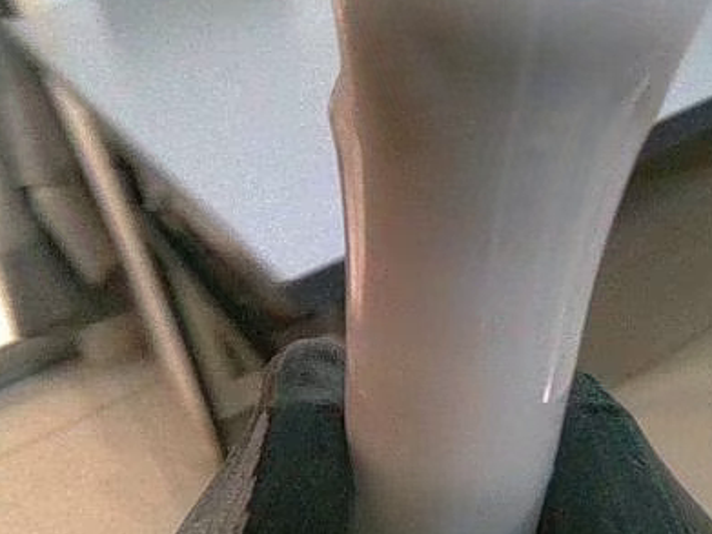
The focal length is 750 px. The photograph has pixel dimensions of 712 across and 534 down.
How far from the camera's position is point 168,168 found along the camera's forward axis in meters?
0.350

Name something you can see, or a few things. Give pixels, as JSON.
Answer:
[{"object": "white broom handle", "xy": [479, 243]}]

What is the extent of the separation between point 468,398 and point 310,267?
7.98 inches

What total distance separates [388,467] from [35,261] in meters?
1.133

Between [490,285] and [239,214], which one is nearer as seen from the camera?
[490,285]

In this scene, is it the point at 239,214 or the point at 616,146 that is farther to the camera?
the point at 239,214

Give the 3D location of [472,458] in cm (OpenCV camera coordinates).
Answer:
(1.0, 1.7, 6.3)

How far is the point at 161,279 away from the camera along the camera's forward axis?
931 mm

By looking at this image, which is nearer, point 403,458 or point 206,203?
point 403,458

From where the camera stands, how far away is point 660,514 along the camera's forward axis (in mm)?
58

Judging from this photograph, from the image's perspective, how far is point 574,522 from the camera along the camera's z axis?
0.194 ft

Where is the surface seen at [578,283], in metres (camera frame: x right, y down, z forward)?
(0.018, 0.001, 0.060)

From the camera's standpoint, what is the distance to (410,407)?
0.062 meters

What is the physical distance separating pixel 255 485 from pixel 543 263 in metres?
0.029

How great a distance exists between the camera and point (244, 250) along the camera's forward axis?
0.279 meters

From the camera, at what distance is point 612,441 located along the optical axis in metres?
0.064

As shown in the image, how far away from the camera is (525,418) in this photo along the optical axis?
62 millimetres
